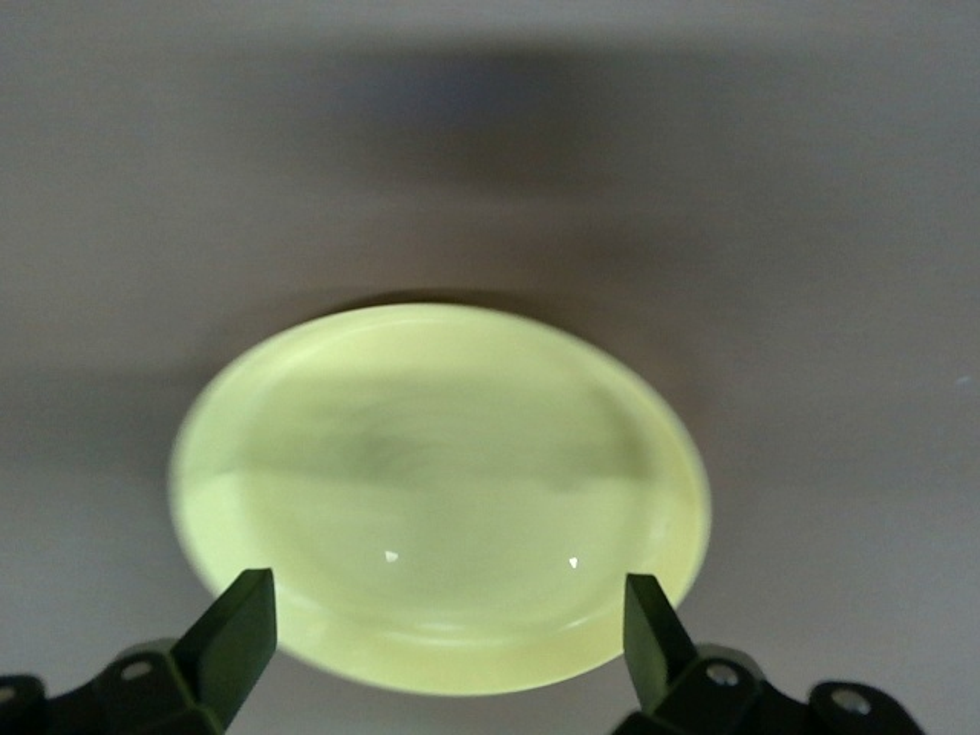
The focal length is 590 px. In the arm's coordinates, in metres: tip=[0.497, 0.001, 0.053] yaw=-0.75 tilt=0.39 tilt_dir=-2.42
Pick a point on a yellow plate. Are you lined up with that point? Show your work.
Yellow plate: pixel (446, 489)
Spot straight below the gripper: (467, 458)
Gap right in the image: about -0.008 m
Gap up in the image: about -0.015 m
Image right, in the arm's axes = (cos(yaw), sin(yaw)) = (cos(-0.75), sin(-0.75)) = (0.732, -0.682)
Image up, in the arm's axes = (-sin(yaw), cos(yaw)) = (0.682, 0.732)
Move = gap right * image right + gap up * image up = -0.008 * (0.732, -0.682) + (-0.015) * (0.682, 0.732) = (-0.016, -0.006) m
Goal = tip + move = (0.497, 0.001) + (-0.016, -0.006) = (0.481, -0.005) m
Length of the move = sqrt((-0.016)^2 + (-0.006)^2) = 0.017 m
Lined up (within 0.02 m)? 0.017 < 0.02, so yes
